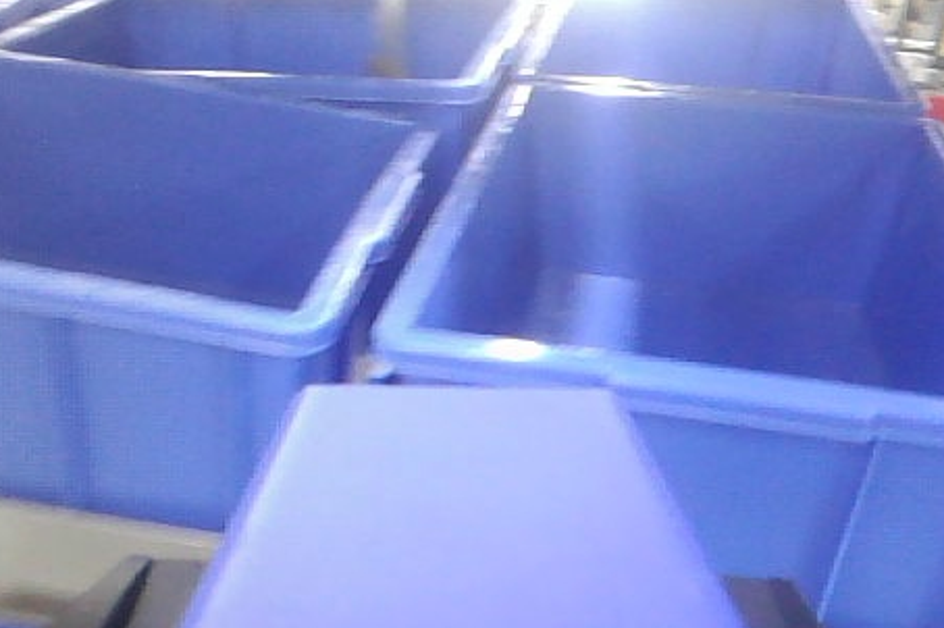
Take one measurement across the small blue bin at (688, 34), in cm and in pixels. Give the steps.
Real size ≈ 32.6 cm
Endpoints: (543, 20), (893, 56)
Size in pixels = √((893 - 543)² + (56 - 20)²) = 352 px
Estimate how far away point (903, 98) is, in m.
0.856
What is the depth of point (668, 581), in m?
0.083
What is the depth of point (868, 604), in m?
0.516
